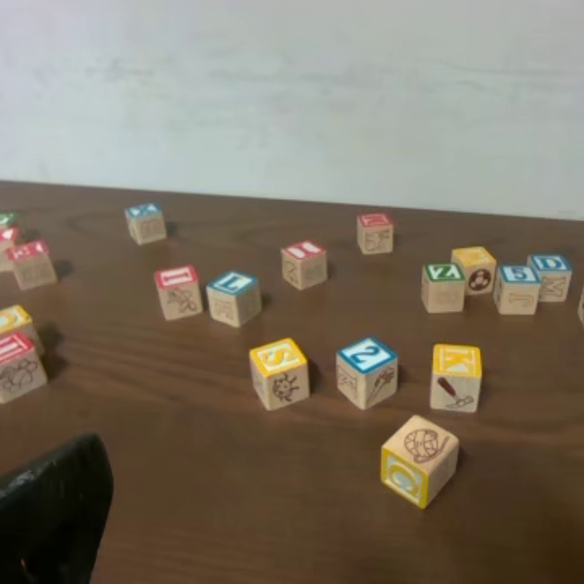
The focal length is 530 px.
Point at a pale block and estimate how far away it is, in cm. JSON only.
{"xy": [458, 357], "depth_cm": 33.5}
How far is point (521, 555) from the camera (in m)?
0.25
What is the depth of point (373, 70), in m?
0.55
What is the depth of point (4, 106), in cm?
63.8
